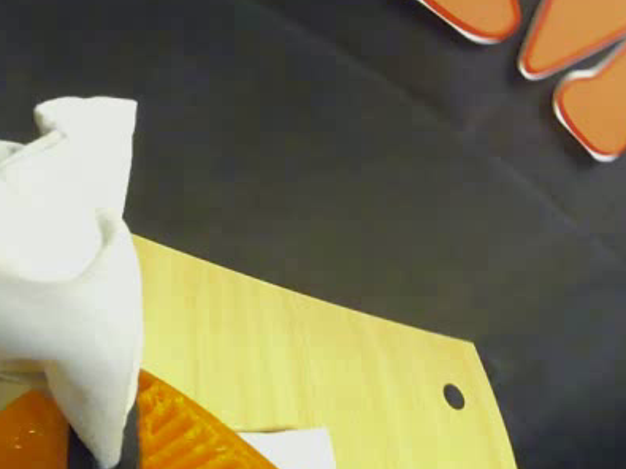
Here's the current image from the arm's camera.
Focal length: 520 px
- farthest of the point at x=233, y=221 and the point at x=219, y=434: the point at x=233, y=221
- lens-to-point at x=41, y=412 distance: 10.3 cm
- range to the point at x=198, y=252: 55.5 cm
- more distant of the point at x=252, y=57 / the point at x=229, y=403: the point at x=229, y=403
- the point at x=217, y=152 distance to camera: 43.8 cm
